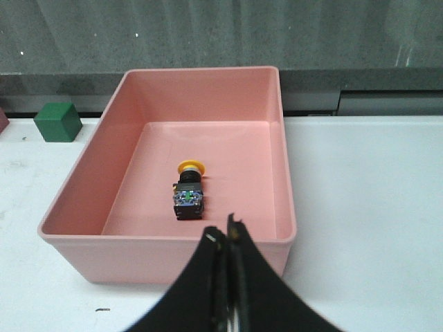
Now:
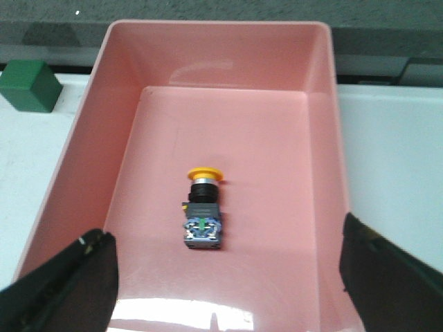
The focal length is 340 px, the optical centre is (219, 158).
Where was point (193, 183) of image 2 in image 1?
[182, 172]
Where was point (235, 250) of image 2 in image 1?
[213, 219]
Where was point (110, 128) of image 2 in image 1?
[120, 139]
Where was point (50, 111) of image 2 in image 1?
[72, 141]
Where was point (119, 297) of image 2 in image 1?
[121, 253]
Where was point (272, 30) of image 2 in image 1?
[237, 71]
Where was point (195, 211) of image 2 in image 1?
[183, 188]
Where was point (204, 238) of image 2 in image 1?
[189, 204]
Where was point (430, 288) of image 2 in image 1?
on the gripper
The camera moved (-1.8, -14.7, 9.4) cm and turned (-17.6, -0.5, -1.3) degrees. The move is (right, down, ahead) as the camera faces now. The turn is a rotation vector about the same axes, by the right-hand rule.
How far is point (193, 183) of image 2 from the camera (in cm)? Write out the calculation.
In image 1: (182, 172)
Lens distortion: small
Corrected for the turn = (182, 172) rotated by (17.6, 0.5, 1.3) degrees = (185, 65)
Shift in y = 65 − 183 = -118 px
Pixels from centre = 65 − 158 = -93 px
Depth = (focal length × move down − pixels from centre × move ahead) ÷ shift = (340 × (-14.7) − (-93) × 9.4) ÷ (-118) = (-4998 − (-874.2)) ÷ (-118) = -4123.8 ÷ (-118) = 34.9 cm
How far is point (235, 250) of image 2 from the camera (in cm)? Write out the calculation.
In image 1: (213, 219)
Lens distortion: small
Corrected for the turn = (213, 219) rotated by (17.6, 0.5, 1.3) degrees = (216, 114)
Shift in y = 114 − 250 = -136 px
Pixels from centre = 114 − 158 = -44 px
Depth = (focal length × move down − pixels from centre × move ahead) ÷ shift = (340 × (-14.7) − (-44) × 9.4) ÷ (-136) = (-4998 − (-413.6)) ÷ (-136) = -4584.4 ÷ (-136) = 33.7 cm
